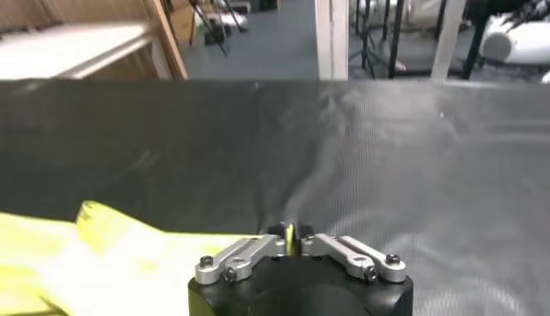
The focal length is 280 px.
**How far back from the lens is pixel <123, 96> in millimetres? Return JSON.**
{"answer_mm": 555}

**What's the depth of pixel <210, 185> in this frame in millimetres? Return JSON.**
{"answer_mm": 321}

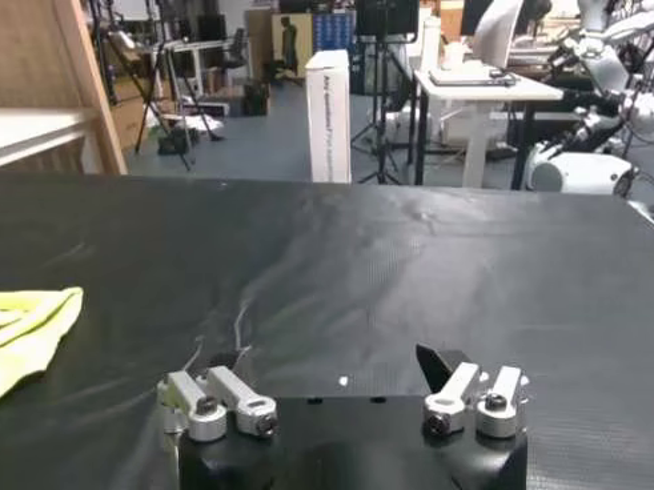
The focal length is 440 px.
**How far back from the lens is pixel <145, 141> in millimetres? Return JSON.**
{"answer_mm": 4089}

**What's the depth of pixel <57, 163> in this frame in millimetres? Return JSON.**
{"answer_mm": 1290}

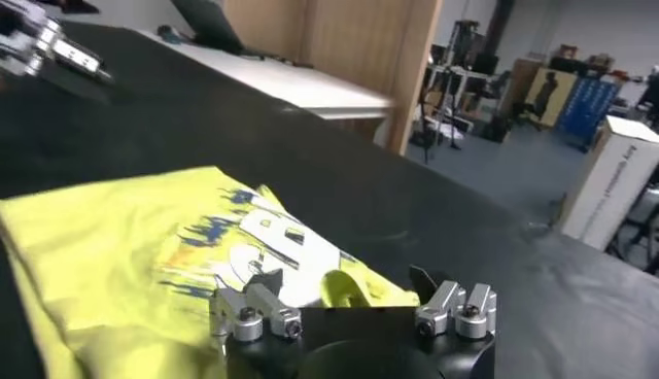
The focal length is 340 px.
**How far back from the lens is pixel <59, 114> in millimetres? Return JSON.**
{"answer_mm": 500}

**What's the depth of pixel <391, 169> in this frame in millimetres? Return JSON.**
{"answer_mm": 569}

